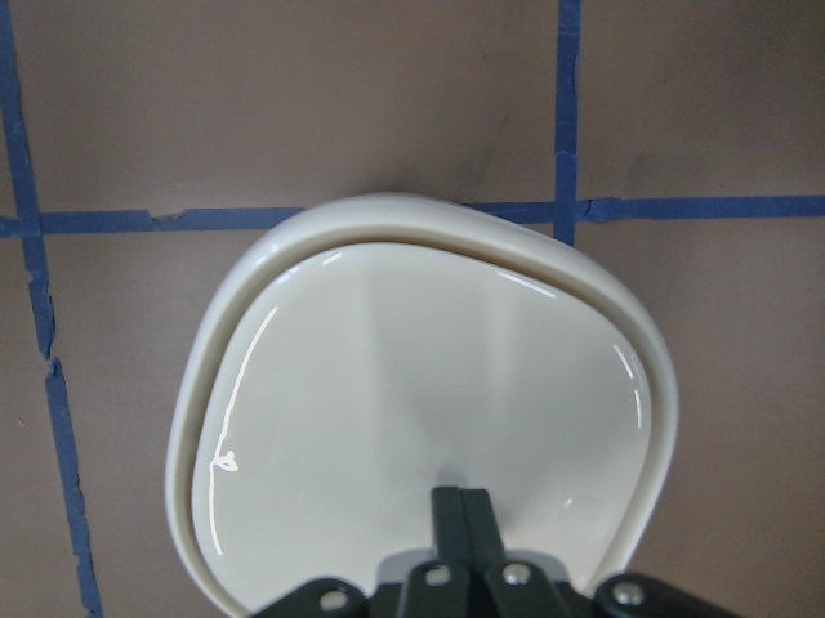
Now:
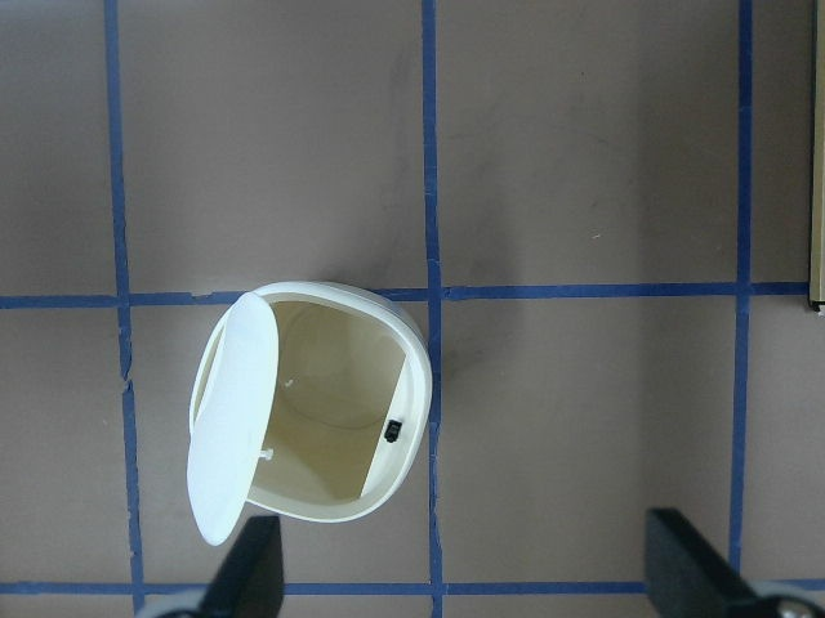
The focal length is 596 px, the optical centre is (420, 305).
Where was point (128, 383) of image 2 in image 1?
[53, 362]
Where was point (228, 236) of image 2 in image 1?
[209, 109]
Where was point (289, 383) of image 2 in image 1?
hidden
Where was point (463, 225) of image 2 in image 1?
[620, 93]
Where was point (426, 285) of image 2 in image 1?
[551, 196]
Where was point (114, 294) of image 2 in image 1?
[12, 214]
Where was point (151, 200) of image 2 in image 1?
[63, 41]
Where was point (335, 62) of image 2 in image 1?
out of view
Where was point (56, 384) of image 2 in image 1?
out of view
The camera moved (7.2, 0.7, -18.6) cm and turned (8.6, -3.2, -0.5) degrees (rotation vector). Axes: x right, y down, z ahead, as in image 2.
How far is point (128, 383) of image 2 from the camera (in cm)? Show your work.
Same point in image 1: (53, 362)
Lens distortion: small
Corrected for the turn = (53, 362) rotated by (-8.6, 3.2, 0.5) degrees = (88, 448)
Disparity in y = 448 - 383 = 65 px
Pixels from centre = 448 - 305 = 143 px
Depth = (focal length * move down - pixels from centre * move ahead) / disparity = (596 * 0.7 - 143 * (-18.6)) / 65 = (417.2 - (-2659.8)) / 65 = 3077 / 65 = 47.3 cm
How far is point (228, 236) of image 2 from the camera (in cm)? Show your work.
Same point in image 1: (209, 109)
Lens distortion: small
Corrected for the turn = (209, 109) rotated by (-8.6, 3.2, 0.5) degrees = (254, 205)
Disparity in y = 205 - 236 = -31 px
Pixels from centre = 205 - 305 = -100 px
Depth = (focal length * move down - pixels from centre * move ahead) / disparity = (596 * 0.7 - (-100) * (-18.6)) / (-31) = (417.2 - 1860) / (-31) = -1442.8 / (-31) = 46.5 cm
